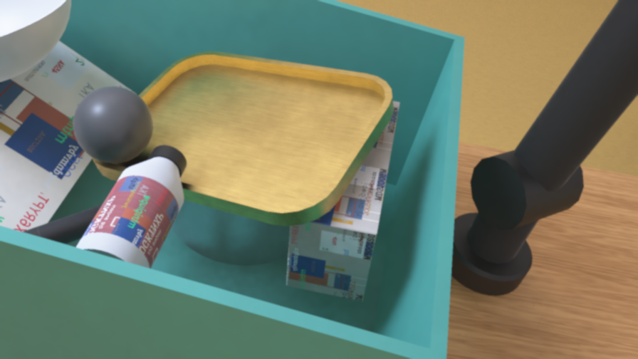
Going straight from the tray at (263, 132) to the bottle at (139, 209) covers 6.2 inches.
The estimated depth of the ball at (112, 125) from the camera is 21.4 inches.
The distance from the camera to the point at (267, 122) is 23.6 inches.
